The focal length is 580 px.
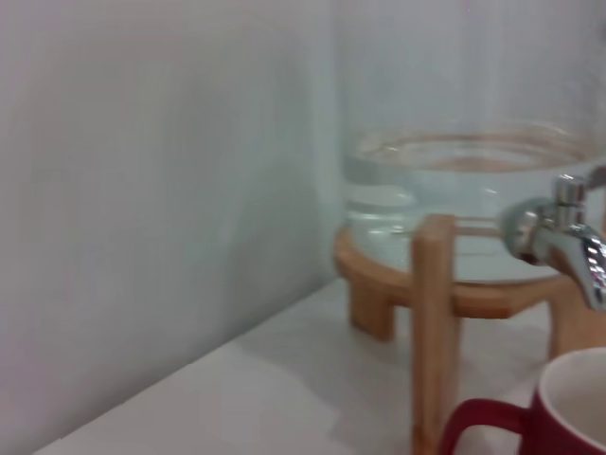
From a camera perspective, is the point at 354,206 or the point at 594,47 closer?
the point at 594,47

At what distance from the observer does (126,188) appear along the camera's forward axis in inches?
14.31

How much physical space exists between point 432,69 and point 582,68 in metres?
0.072

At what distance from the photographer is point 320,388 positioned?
0.388 meters

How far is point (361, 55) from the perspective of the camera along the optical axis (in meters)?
0.325

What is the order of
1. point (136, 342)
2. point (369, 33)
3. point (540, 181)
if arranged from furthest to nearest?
point (136, 342) → point (369, 33) → point (540, 181)

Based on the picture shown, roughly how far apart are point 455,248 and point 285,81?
0.748ft

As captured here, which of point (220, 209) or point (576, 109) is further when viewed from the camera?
point (220, 209)

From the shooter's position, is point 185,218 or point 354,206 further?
point 185,218

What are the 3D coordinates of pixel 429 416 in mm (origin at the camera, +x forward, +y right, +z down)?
(287, 66, 92)

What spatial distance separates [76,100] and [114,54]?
3.6 centimetres

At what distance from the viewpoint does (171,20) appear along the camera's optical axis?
0.364 metres

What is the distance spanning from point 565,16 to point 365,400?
0.812 ft

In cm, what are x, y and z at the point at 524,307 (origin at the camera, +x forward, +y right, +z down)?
(28.9, 11.3, 3.9)

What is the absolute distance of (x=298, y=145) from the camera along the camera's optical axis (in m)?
0.478

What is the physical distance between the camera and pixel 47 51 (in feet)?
1.018

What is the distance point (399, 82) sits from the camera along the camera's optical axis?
0.315m

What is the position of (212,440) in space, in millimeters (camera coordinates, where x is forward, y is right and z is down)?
(346, -50, 125)

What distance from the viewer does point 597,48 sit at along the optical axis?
28.6 centimetres

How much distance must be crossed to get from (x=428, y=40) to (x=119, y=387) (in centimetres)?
29.2

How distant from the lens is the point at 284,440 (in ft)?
1.125

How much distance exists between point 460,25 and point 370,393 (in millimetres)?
231

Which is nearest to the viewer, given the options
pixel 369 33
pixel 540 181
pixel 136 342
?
pixel 540 181
